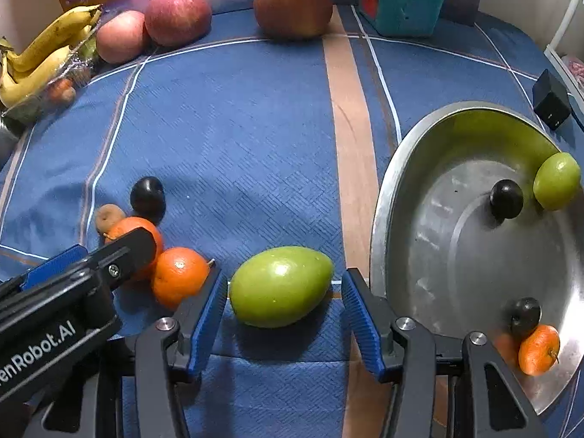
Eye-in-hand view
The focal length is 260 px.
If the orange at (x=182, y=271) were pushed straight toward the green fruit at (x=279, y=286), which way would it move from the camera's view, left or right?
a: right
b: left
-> a
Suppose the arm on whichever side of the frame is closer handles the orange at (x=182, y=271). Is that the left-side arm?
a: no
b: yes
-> b
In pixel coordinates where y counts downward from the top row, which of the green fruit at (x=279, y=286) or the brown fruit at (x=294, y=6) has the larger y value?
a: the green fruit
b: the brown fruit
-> a
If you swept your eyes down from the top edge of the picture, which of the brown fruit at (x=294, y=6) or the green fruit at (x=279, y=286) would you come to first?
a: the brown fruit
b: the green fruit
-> a
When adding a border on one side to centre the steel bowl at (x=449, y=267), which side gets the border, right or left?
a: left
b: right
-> b
